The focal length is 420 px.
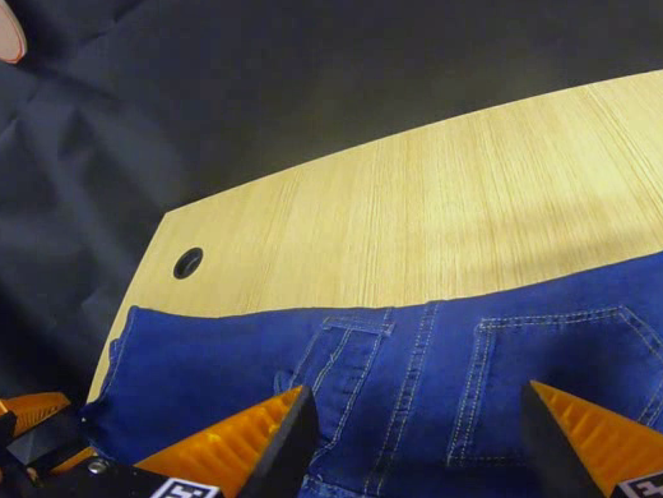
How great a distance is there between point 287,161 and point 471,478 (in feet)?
1.573

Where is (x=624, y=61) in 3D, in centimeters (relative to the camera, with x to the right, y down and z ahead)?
(31.4, -23.4, 32.1)

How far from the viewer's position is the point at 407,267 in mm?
352

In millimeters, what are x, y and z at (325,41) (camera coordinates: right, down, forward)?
(-14, -238, 370)

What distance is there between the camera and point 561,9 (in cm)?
28.6

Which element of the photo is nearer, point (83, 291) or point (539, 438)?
point (539, 438)

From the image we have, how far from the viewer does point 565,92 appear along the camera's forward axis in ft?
1.262

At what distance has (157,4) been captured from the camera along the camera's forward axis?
334 millimetres

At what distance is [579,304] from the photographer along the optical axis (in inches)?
8.16

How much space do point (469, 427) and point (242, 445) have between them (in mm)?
134

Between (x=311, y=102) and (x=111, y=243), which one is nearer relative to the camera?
(x=311, y=102)

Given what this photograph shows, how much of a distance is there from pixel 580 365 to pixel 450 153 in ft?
1.006

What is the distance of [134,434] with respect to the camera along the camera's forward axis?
0.363 m

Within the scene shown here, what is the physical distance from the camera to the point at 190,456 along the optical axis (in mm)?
104

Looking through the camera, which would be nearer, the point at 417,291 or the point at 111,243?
the point at 417,291

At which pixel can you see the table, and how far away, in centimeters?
(607,174), 29.4 centimeters

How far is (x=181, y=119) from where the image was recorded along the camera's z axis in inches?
19.16

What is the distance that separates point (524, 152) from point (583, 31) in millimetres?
166
